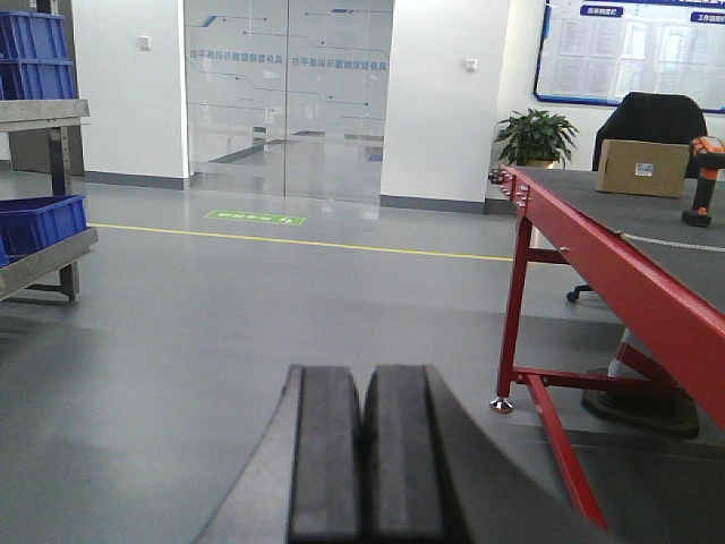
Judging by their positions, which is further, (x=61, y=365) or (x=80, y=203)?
(x=80, y=203)

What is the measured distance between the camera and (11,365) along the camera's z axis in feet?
6.34

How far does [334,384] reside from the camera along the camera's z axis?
0.10 metres

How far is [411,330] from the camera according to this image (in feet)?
7.94

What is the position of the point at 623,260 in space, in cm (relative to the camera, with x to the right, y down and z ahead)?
(44.0, 1.1, 94.7)

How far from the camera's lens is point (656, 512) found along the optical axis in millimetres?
1440

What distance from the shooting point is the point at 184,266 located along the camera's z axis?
303.3 cm

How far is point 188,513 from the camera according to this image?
134.0 centimetres

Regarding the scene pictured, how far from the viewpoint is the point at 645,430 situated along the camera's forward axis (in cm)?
180.6

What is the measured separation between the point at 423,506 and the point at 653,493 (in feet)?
5.72

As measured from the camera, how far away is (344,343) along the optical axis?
2.25 metres

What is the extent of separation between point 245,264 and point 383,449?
123.11 inches

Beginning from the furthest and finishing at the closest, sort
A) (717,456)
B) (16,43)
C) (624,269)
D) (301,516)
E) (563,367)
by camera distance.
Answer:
1. (563,367)
2. (16,43)
3. (717,456)
4. (624,269)
5. (301,516)

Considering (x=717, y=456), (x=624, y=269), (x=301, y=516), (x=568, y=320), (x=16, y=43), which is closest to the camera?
(x=301, y=516)

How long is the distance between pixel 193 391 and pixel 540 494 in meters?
1.91

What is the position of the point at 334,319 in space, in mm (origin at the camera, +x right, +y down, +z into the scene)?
(-129, 294, 2485)

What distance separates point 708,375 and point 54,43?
7.544ft

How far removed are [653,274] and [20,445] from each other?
1.62 metres

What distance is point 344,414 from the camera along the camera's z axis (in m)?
0.10

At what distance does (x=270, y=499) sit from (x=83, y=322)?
2493 millimetres

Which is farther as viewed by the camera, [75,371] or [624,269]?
[75,371]

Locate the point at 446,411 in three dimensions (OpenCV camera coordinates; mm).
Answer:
(14, 27, 96)

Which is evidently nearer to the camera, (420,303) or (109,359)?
(109,359)
